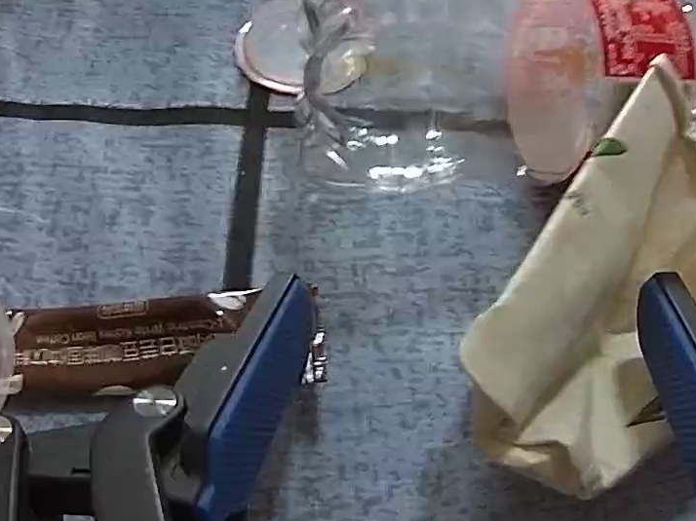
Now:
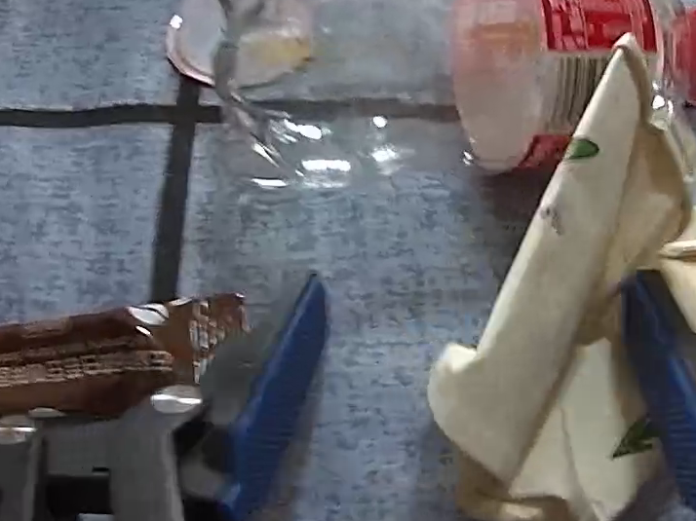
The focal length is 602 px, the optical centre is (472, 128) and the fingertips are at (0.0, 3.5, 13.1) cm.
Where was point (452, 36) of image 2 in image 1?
[506, 58]
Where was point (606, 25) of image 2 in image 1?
[656, 52]
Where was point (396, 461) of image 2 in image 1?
[452, 440]
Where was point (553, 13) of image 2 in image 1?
[609, 42]
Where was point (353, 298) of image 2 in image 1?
[416, 292]
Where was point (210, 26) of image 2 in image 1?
[278, 38]
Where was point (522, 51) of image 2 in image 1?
[572, 74]
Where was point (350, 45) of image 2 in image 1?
[410, 62]
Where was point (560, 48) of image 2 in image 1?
[613, 74]
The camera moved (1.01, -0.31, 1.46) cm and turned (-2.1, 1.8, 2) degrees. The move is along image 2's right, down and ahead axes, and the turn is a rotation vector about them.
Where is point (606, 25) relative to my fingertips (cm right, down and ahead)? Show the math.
Same point in image 1: (656, 52)
Lens distortion: too large to triangulate
Depth ≈ 13.1 cm
Right of the camera = (x − centre x) × depth / focal length = (606 − 472) × 13.1 / 602 = 2.9 cm
Down from the camera = (y − centre y) × depth / focal length = (25 − 128) × 13.1 / 602 = -2.2 cm
Offset = (right, down, depth) − fingertips = (2.9, -2.2, 13.1) − (0.0, 3.5, 13.1) = (2.9, -5.7, 0.0) cm
If I closed now, would that point be between the fingertips? no
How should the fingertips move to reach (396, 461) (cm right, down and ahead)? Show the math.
Same point in image 1: (452, 440)
Lens distortion: too large to triangulate
Depth ≈ 11.1 cm
Right of the camera ≈ -1.6 cm
Down from the camera ≈ 6.9 cm
Offset = (right, down, depth) − fingertips = (-1.6, 6.9, 11.1) − (0.0, 3.5, 13.1) = (-1.6, 3.4, -2.0) cm
If I closed now, would that point be between the fingertips? no
